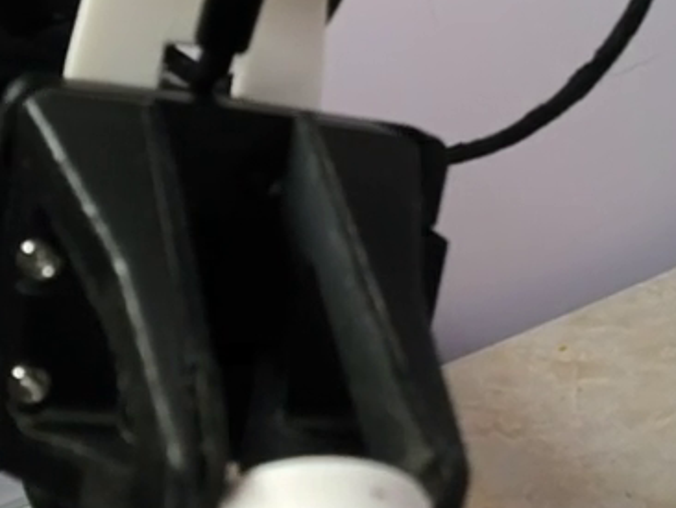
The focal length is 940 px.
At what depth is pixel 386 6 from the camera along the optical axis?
0.756m

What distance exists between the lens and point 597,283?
0.870 metres

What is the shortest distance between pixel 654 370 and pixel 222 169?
23.38 inches

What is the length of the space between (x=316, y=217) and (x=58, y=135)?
0.041 meters

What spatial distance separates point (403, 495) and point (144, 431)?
0.033 metres

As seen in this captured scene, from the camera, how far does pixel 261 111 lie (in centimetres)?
15.8

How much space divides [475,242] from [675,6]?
0.287 meters

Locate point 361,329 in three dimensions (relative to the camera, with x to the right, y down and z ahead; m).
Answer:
(0.003, 0.010, 0.120)

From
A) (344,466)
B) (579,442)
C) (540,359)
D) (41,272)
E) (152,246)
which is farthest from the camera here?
(540,359)

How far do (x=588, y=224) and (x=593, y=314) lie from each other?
0.320 feet

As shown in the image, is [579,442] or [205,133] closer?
[205,133]

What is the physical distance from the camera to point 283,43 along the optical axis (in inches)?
6.68

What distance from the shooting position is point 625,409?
649mm

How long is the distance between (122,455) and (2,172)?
55 millimetres

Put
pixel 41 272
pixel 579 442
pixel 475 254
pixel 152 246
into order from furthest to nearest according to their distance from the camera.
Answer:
pixel 475 254
pixel 579 442
pixel 41 272
pixel 152 246

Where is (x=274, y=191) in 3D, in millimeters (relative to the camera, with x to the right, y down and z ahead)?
(-11, -11, 161)

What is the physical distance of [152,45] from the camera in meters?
0.164

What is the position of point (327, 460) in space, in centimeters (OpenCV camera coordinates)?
(-0.1, 2.1, 9.6)

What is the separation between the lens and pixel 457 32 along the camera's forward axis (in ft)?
2.546

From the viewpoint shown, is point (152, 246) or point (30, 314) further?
point (30, 314)

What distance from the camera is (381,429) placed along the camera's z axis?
0.358 ft

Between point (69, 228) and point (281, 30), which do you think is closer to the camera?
point (69, 228)

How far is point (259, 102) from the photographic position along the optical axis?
17.0 cm
